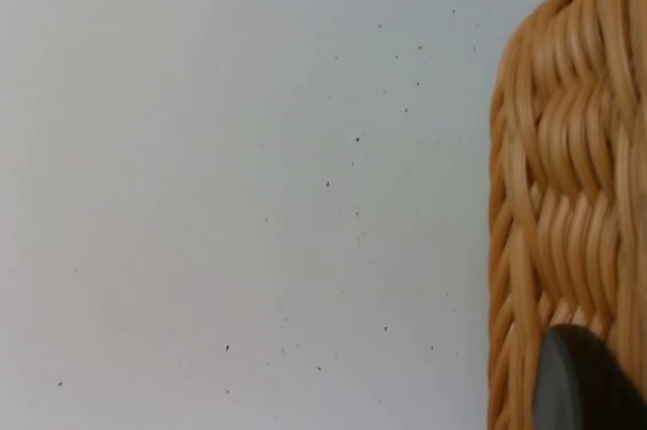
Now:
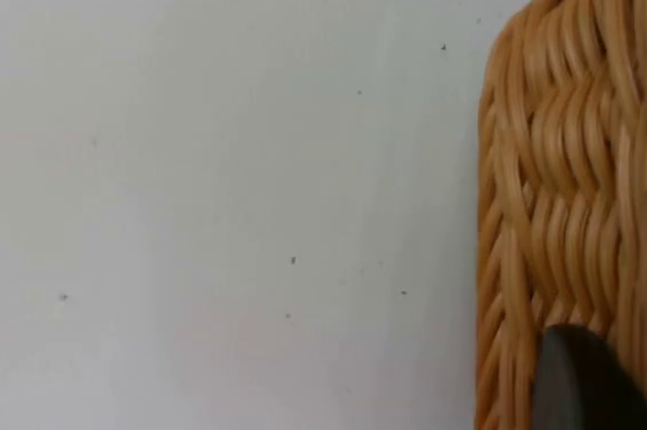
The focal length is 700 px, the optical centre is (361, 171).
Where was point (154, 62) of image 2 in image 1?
[124, 209]
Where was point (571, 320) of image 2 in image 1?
moved
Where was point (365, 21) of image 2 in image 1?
[275, 168]
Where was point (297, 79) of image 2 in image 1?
[227, 212]
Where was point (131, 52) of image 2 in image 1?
[108, 203]
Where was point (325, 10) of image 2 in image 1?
[245, 163]
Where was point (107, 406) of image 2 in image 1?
out of view
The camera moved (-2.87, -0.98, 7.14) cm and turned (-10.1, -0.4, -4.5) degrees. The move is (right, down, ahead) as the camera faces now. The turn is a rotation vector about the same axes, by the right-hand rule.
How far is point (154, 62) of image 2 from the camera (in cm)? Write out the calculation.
Same point in image 1: (124, 209)
Lens distortion: small
Corrected for the turn = (124, 209) rotated by (10.1, 0.4, 4.5) degrees = (130, 67)
Parallax in x = 130 − 154 = -24 px
Pixels from centre = 130 − 361 = -231 px
Depth = (focal length × move right − pixels from centre × move ahead) / parallax = (700 × (-2.87) − (-231) × 7.14) / (-24) = (-2009 − (-1649.34)) / (-24) = -359.66 / (-24) = 15.0 cm
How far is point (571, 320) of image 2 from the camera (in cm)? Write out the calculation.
Same point in image 1: it moved, so can't triangulate
Depth by eye ≈ 12.7 cm
